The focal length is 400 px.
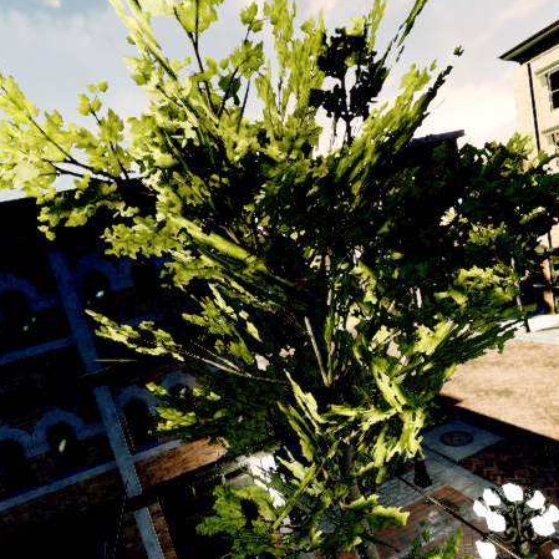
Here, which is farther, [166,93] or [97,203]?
[97,203]

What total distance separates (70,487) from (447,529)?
29.5 ft

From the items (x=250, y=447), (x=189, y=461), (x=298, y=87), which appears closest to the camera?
(x=298, y=87)

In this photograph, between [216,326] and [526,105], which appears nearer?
[216,326]

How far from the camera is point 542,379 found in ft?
55.9

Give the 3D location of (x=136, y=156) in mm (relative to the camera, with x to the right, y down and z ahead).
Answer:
(-1432, -1199, 4032)

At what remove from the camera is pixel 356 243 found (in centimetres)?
448

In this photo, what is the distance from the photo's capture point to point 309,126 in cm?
589

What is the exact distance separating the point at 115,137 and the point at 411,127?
9.16 ft

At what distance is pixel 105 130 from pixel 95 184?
0.49 m

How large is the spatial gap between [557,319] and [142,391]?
24.6 metres

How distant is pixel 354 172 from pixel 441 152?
82cm

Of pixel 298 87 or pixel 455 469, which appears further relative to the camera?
pixel 455 469

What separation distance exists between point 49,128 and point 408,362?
5.17 metres

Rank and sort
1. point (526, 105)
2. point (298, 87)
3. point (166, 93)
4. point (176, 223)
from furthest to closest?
point (526, 105) > point (298, 87) > point (176, 223) > point (166, 93)

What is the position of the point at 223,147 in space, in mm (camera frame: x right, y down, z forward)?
(-498, -1117, 3569)

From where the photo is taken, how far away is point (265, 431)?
590cm

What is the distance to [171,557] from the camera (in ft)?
27.0

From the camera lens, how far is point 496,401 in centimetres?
1593

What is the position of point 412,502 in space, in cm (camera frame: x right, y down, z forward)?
(372, 628, 1078)

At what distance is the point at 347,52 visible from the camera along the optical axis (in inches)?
216

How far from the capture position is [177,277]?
16.7ft

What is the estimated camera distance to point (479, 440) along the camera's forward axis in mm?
13411
